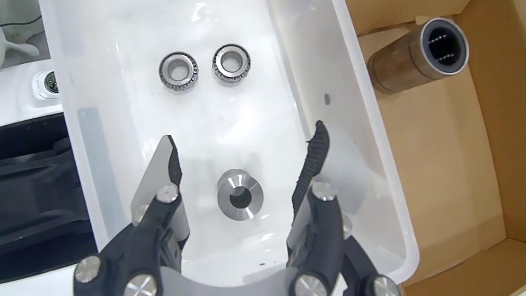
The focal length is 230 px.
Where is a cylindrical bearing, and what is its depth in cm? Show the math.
Location: (179, 70)
Edge pixels: (159, 71), (198, 71)
Apparent span = 198 - 159 = 39 px
Real span: about 3.7 cm
Depth = focal length * real span / apparent span = 230 * 3.7 / 39 = 21.8 cm
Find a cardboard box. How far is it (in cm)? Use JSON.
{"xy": [467, 138], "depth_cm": 24.2}
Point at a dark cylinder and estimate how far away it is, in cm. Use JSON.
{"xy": [433, 51], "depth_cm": 19.1}
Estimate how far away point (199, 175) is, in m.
0.23
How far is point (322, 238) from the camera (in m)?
0.07
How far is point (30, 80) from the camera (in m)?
0.45
